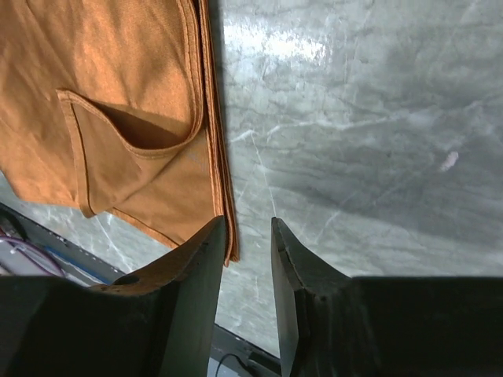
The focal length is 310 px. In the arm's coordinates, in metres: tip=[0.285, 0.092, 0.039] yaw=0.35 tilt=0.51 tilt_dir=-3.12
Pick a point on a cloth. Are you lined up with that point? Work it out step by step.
Cloth: pixel (111, 123)
Going straight down, the gripper lands at: (272, 190)
Gap right in the picture ~ -0.095 m
Gap up in the picture ~ 0.024 m
Picture right, in the arm's axes = (cos(yaw), sin(yaw)) = (cos(0.35), sin(0.35)) = (0.939, 0.343)
Picture up, in the arm's axes = (-sin(yaw), cos(yaw)) = (-0.343, 0.939)
Move = gap right * picture right + gap up * picture up = -0.095 * (0.939, 0.343) + 0.024 * (-0.343, 0.939) = (-0.097, -0.010) m
New position = tip + move = (0.285, 0.092) + (-0.097, -0.010) = (0.188, 0.082) m
Distance to move = sqrt((-0.097)**2 + (-0.010)**2) = 0.098 m
Lined up (within 0.02 m)? 0.098 >= 0.02, so no
